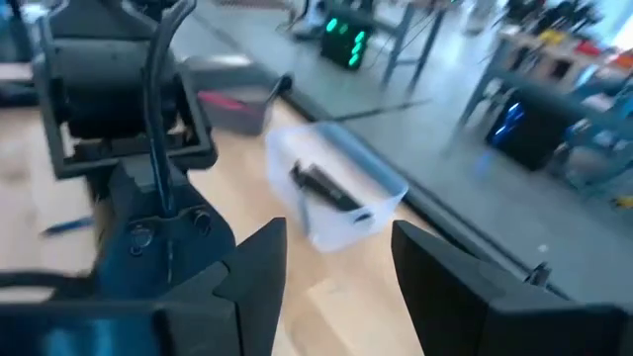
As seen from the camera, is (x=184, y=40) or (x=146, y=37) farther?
(x=184, y=40)

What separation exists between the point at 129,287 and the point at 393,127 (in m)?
2.780

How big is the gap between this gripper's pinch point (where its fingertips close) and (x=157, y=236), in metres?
0.085

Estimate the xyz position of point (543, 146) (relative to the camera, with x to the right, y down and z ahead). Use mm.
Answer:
(1809, -244, 2523)

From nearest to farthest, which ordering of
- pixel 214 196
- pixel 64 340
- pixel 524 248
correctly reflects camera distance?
1. pixel 64 340
2. pixel 214 196
3. pixel 524 248

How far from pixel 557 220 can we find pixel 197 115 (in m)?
2.599

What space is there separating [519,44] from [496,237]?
1.948 meters

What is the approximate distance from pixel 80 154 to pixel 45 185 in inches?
14.39

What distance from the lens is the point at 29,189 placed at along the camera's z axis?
16.60 inches

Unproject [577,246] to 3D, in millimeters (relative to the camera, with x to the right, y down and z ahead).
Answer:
(1607, 424, 1953)

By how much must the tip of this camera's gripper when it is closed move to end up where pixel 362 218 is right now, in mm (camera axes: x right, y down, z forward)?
(51, 34, 307)

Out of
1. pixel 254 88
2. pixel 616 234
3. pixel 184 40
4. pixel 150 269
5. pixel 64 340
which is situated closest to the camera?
pixel 64 340

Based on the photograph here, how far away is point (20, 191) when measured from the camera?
1.366 ft

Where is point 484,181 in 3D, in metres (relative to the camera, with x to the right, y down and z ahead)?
(1.241, 0.028, 2.347)

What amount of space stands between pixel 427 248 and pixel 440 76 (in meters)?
4.400

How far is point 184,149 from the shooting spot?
189 millimetres

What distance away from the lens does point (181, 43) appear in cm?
322.9

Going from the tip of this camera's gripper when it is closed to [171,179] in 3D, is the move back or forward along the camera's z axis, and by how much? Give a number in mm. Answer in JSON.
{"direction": "forward", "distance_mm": 33}

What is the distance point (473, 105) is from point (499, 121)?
18.09 inches

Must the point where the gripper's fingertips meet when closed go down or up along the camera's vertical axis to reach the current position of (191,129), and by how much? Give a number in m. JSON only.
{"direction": "up", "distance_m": 0.049}

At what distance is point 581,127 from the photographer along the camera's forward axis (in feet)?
8.322

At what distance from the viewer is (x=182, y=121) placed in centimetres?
20.7

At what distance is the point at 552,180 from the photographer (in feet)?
8.403

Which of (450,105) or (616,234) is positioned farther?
(450,105)

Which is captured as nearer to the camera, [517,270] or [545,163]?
[517,270]

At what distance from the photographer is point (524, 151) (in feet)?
8.653

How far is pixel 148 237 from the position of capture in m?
0.137
